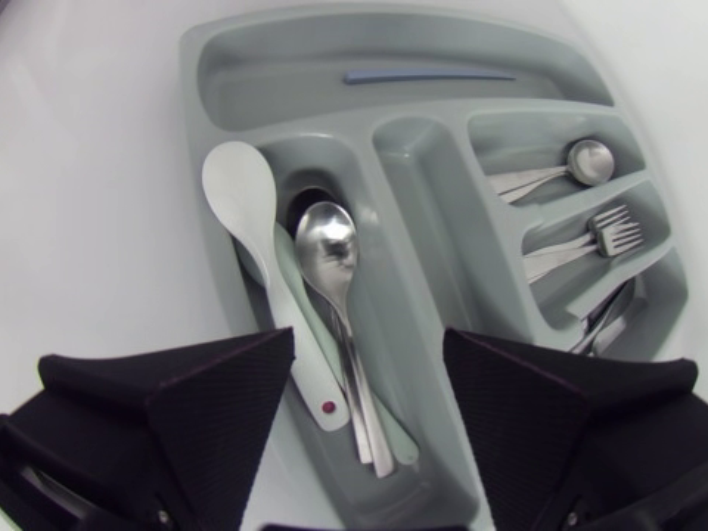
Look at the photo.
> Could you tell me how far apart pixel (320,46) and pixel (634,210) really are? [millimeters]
About 297 mm.
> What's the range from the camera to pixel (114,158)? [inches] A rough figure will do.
About 5 in.
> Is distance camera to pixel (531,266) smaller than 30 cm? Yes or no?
Yes.
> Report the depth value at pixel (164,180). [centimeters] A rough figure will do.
About 15 cm.
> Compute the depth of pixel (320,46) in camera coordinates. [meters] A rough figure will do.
About 0.17 m.
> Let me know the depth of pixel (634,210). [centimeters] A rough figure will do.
About 23 cm.
